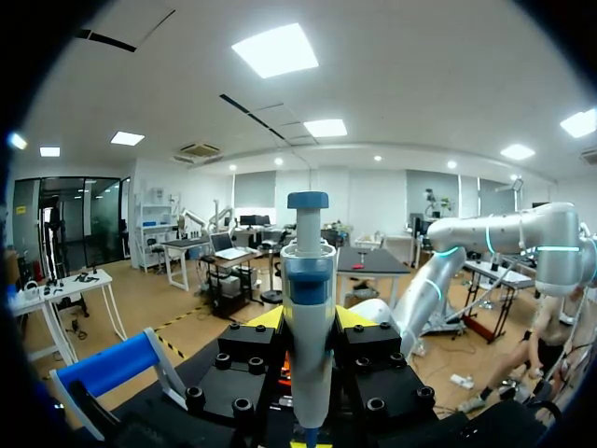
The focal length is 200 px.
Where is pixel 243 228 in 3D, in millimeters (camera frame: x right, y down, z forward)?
(-1917, -148, 5779)

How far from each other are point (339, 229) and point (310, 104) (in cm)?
248.2

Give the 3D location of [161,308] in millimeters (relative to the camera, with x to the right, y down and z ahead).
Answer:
(-1970, 1020, 2005)

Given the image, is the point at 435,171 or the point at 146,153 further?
the point at 435,171

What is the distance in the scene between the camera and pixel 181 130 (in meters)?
2.44

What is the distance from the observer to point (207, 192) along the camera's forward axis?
532.2 cm

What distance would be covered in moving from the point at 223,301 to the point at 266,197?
153.87 inches

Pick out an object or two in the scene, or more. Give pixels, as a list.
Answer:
- rigid pipette (307, 253)

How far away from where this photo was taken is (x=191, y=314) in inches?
80.45

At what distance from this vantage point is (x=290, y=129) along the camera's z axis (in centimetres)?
296.2

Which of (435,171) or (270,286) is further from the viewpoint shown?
(435,171)

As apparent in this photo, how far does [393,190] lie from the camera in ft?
15.85

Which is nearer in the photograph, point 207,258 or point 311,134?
point 207,258

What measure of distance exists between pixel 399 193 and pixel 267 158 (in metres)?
3.49

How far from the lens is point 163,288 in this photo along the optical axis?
8.593 ft

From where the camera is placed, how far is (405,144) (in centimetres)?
313.8

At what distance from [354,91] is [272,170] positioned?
13.846 ft

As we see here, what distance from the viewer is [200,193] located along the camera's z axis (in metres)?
5.06
